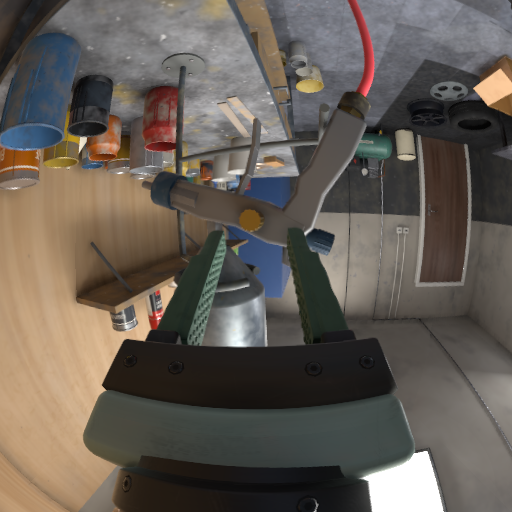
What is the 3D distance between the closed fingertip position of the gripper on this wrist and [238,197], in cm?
4.5

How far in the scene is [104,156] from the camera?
440mm

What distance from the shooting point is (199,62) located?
0.257 m

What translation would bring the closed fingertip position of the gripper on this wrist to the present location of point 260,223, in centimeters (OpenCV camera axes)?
(0.3, -1.2, 0.4)

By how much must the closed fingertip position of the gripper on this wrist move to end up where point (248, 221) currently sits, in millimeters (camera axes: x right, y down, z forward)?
(-6, -14, 4)

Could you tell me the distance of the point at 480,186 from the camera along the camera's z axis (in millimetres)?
2141

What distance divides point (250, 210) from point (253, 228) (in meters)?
0.014

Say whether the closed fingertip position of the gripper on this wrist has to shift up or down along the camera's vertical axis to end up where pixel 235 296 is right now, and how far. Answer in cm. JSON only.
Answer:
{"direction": "down", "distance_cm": 4.6}

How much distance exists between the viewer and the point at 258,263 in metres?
1.915

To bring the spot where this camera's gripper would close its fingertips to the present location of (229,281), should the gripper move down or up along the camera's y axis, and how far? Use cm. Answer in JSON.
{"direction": "down", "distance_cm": 3.3}

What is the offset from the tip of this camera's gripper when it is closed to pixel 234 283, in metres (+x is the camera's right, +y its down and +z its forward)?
(-0.017, 0.034, 0.015)

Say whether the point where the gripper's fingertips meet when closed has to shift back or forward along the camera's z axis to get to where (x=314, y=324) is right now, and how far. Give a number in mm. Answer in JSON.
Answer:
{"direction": "back", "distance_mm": 86}

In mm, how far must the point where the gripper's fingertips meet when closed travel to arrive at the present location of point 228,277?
46

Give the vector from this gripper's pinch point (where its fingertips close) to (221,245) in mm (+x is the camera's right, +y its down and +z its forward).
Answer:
(-23, 5, -17)

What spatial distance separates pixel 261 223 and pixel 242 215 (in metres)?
0.016

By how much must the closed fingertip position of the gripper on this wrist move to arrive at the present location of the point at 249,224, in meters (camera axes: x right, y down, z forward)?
(-0.005, -0.011, 0.004)

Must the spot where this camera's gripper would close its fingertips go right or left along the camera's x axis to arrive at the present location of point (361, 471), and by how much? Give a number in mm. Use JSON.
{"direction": "right", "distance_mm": 21}

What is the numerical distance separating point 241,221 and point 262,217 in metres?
0.017

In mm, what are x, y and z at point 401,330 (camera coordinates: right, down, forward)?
(1950, 998, 2546)

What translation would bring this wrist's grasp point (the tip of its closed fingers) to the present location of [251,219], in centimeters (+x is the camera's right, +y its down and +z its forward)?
(-0.3, -1.5, 0.3)
